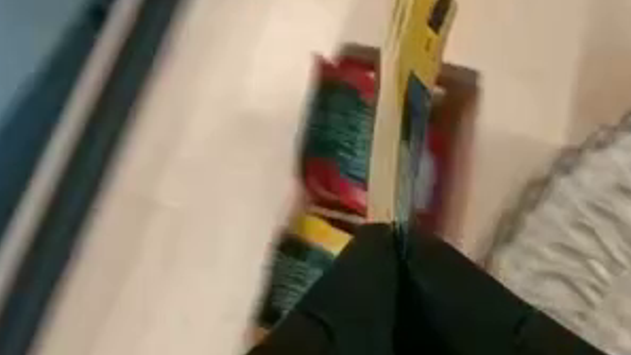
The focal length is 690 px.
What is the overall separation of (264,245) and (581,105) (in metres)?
0.200

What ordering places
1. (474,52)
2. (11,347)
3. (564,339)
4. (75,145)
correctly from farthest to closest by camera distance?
(474,52) > (75,145) > (11,347) > (564,339)

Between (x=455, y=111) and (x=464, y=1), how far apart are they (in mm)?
105

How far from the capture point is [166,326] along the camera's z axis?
0.355 meters

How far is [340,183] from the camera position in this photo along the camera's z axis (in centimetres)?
31.6

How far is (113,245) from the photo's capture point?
0.368m

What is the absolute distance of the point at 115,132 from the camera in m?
0.383

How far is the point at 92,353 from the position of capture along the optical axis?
35.0cm

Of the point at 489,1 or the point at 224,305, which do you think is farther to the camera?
the point at 489,1

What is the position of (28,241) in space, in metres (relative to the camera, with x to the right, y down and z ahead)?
(-0.147, 0.032, 0.354)

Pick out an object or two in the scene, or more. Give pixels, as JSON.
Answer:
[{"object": "yellow sachet", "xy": [413, 47]}]

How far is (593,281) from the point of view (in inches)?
14.28

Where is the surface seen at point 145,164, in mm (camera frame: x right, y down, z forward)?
(-95, -7, 384)

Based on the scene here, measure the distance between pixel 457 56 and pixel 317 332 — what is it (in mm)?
360

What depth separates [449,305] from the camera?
0.076 meters

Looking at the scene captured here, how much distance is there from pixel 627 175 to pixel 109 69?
296mm

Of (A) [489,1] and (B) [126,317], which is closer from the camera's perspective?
(B) [126,317]

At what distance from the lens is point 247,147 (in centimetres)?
38.9
